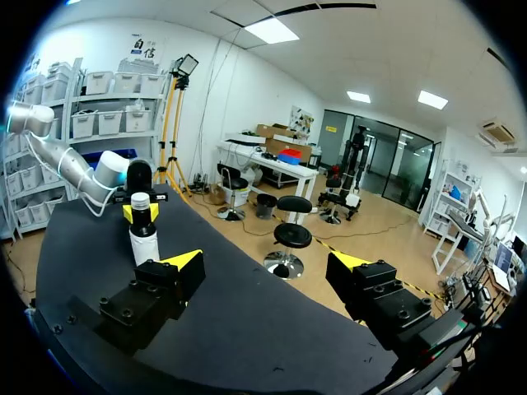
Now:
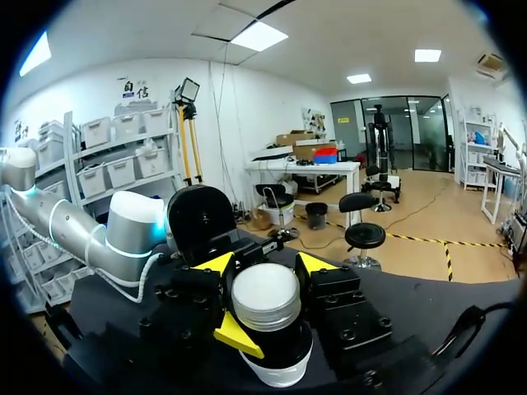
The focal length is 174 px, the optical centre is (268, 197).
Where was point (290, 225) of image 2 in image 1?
[240, 208]
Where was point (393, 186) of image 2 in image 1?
[348, 203]
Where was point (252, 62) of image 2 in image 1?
[259, 50]
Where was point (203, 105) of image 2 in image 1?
[200, 78]
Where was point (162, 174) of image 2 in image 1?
[142, 132]
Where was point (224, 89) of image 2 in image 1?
[224, 68]
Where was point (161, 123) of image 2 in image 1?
[155, 88]
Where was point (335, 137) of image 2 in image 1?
[317, 142]
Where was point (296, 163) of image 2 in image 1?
[261, 154]
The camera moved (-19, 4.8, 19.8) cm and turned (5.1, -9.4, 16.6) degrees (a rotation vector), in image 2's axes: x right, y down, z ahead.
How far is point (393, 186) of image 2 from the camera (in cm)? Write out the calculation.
Match in image 1: (348, 203)
Lens distortion: too large to triangulate
Depth by eye ≈ 221.7 cm
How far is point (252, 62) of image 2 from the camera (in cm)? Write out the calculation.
Match in image 1: (259, 50)
Lens distortion: too large to triangulate
Depth by eye ≈ 235.4 cm
